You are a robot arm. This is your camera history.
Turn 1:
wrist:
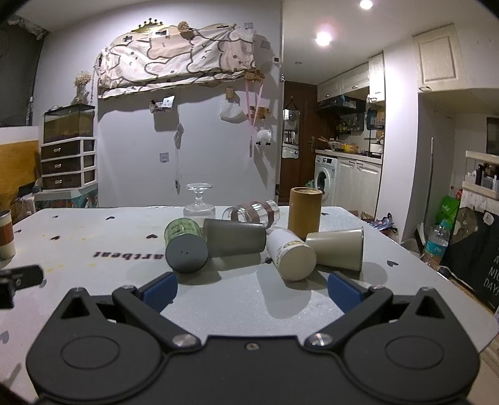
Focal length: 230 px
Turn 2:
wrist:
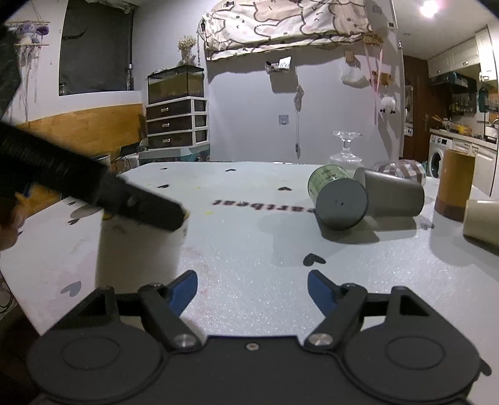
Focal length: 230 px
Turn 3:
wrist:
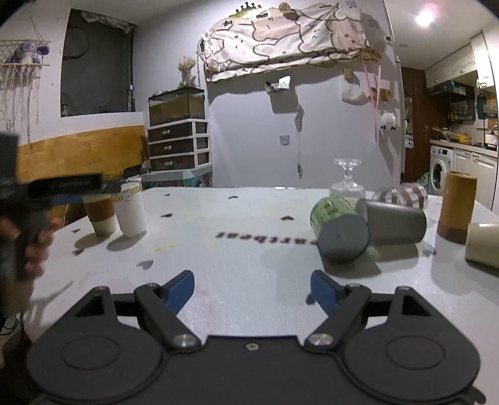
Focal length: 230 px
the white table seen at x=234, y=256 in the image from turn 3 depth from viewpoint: 33 cm
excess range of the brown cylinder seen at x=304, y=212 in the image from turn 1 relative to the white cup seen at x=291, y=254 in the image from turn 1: 11 cm
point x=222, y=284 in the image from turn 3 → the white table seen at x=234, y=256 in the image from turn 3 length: 7 cm
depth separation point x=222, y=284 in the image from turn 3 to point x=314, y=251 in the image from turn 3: 6 cm
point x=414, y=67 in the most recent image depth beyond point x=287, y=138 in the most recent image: 91 cm
